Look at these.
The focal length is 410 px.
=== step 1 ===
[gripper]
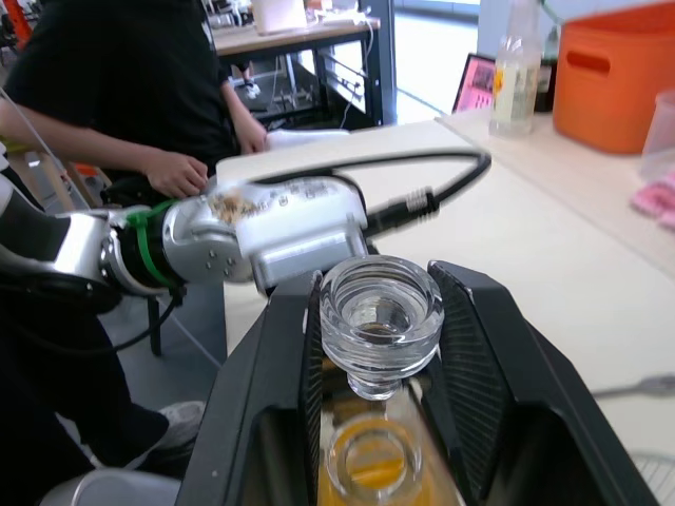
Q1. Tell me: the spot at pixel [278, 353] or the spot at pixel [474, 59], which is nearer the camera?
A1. The spot at pixel [278, 353] is closer to the camera.

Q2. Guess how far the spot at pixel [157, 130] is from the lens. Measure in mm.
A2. Its depth is about 916 millimeters.

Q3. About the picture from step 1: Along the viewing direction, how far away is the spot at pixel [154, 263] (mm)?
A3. Close to 275 millimeters.

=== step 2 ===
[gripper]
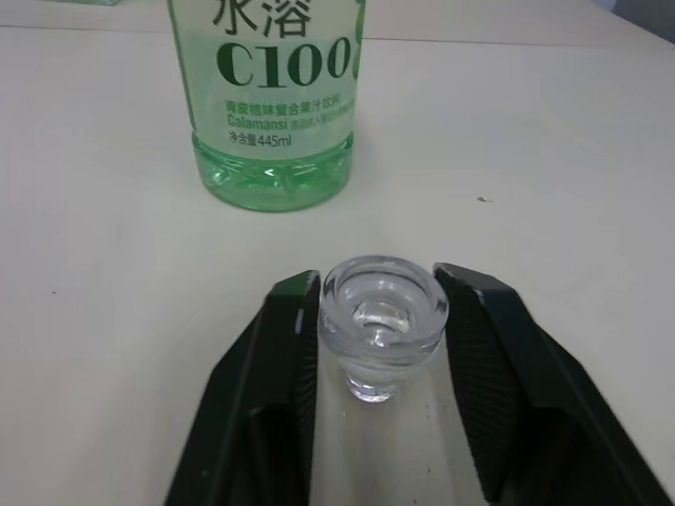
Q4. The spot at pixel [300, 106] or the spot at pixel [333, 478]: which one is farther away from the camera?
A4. The spot at pixel [300, 106] is deeper.

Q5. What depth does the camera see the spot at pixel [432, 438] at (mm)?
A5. It's about 101 millimeters away.

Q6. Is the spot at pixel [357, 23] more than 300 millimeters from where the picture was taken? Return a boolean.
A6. false

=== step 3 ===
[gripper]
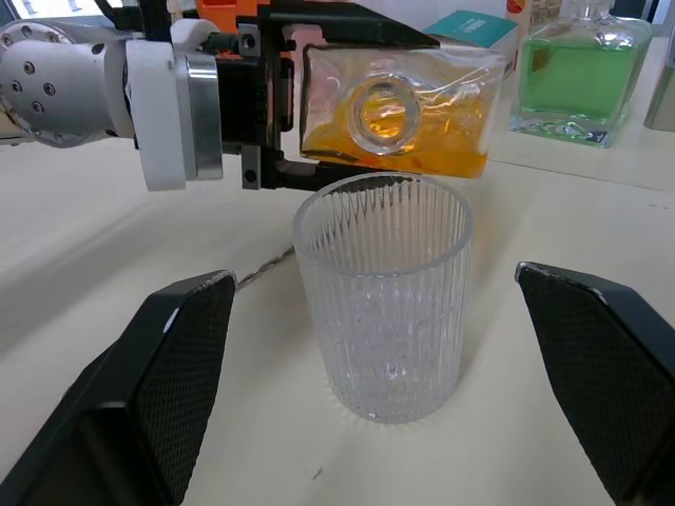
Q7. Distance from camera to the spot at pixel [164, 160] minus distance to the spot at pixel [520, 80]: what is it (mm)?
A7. My estimate is -211 millimeters.

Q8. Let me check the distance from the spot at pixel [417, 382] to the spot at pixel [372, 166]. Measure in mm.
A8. approx 100 millimeters

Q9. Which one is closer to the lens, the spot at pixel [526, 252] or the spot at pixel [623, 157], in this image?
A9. Pretty sure it's the spot at pixel [526, 252].

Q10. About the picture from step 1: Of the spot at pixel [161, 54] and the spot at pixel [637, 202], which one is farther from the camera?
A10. The spot at pixel [161, 54], it's more distant.

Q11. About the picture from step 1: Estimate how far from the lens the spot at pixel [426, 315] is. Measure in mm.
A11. Its depth is about 91 millimeters.

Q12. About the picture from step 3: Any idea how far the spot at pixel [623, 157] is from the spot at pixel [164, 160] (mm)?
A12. Just about 357 millimeters.

